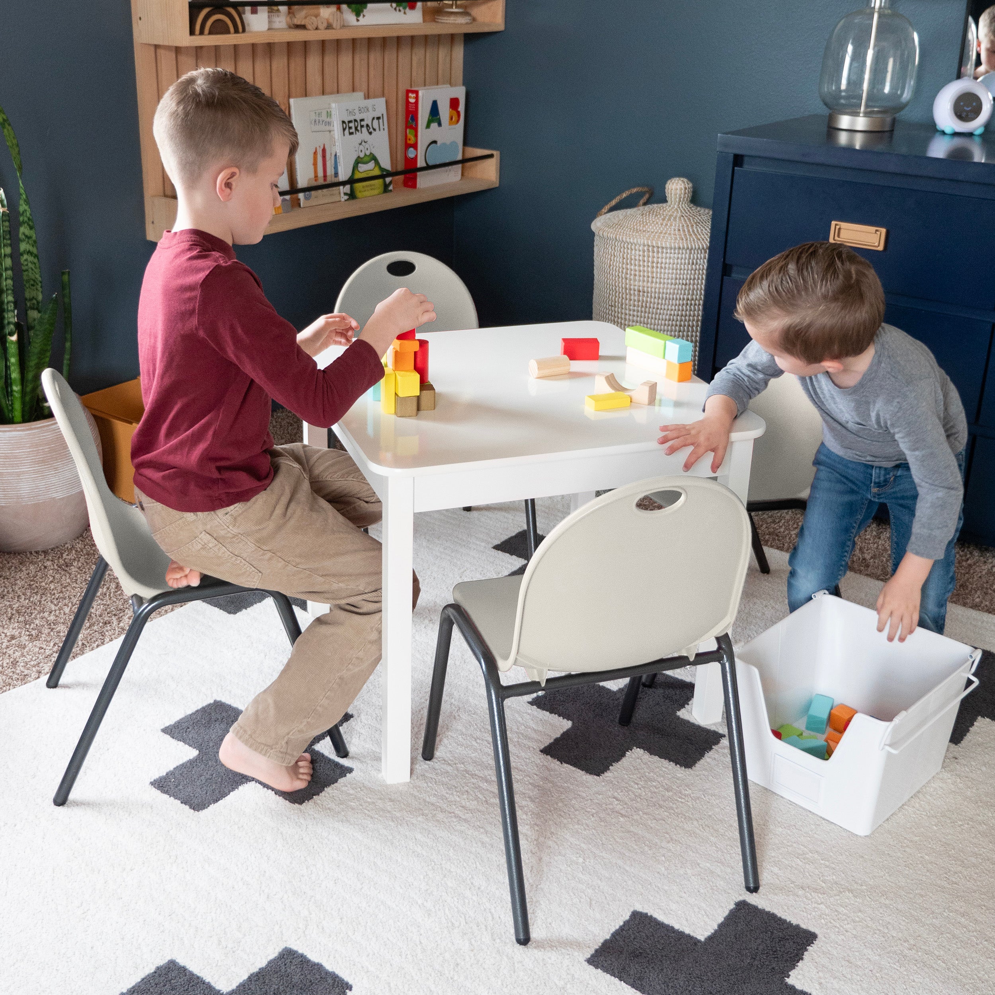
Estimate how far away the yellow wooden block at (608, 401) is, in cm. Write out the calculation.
Opposite edges: (585, 403), (631, 398)
Real span: about 7.8 cm
Apparent span = sqrt((631 - 585)^2 + (403 - 398)^2) = 46 px
Focal length: about 1070 px
Depth = focal length * real span / apparent span = 1070 * 7.8 / 46 = 181.4 cm
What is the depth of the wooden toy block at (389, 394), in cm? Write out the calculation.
Opposite edges: (388, 368), (388, 414)
Real span: about 7.6 cm
Apparent span = 414 - 368 = 46 px
Depth = focal length * real span / apparent span = 1070 * 7.6 / 46 = 176.8 cm
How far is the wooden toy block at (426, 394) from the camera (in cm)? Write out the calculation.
Opposite edges: (427, 382), (426, 410)
Real span: about 4.7 cm
Apparent span = sqrt((427 - 426)^2 + (410 - 382)^2) = 28 px
Depth = focal length * real span / apparent span = 1070 * 4.7 / 28 = 179.6 cm
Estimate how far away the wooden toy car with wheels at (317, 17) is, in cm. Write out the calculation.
Opposite edges: (286, 18), (342, 16)
Real span: about 15.9 cm
Apparent span = sqrt((342 - 286)^2 + (18 - 16)^2) = 56 px
Depth = focal length * real span / apparent span = 1070 * 15.9 / 56 = 303.8 cm
